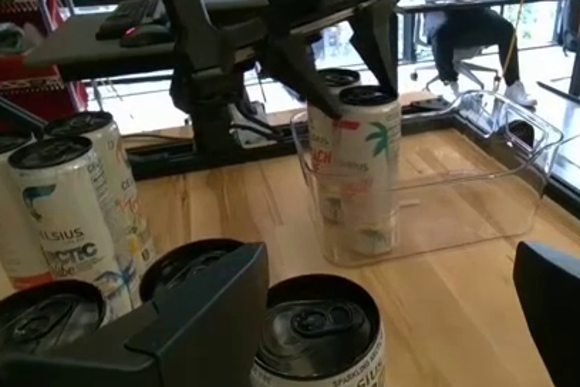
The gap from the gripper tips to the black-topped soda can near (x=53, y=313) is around 6.5 inches.
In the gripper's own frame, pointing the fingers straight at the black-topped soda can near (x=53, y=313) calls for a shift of 5.4 inches to the left and 2.5 inches down.
